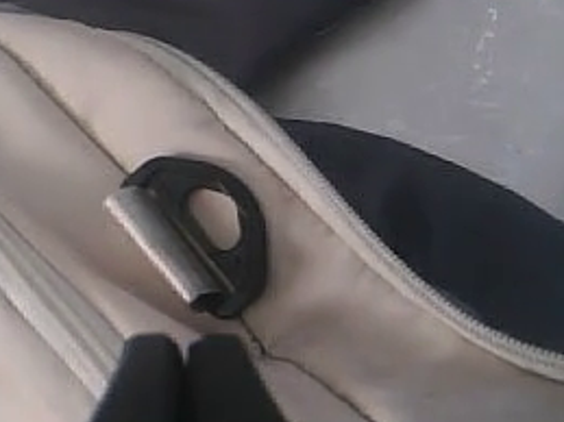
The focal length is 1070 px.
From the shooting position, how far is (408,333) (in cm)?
26.5

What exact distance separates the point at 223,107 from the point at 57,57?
51 millimetres

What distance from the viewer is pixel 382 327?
267 millimetres

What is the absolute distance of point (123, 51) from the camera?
29.4cm

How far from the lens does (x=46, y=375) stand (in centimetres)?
25.8

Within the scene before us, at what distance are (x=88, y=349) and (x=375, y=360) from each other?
6.8 cm

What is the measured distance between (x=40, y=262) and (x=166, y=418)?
172 millimetres

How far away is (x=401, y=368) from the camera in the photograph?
10.14 inches

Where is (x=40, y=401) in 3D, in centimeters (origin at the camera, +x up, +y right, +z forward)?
(-4.6, -5.9, 26.0)

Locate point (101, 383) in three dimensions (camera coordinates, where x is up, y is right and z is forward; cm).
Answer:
(-3.9, -4.1, 24.6)

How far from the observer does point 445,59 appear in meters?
0.41

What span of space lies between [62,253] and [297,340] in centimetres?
6.2

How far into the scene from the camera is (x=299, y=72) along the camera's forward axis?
1.364ft

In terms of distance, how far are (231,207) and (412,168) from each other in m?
0.07

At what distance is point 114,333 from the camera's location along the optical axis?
0.823 ft

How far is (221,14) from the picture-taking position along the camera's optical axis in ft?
1.36

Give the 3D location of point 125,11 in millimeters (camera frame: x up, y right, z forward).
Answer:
(78, -61, 412)
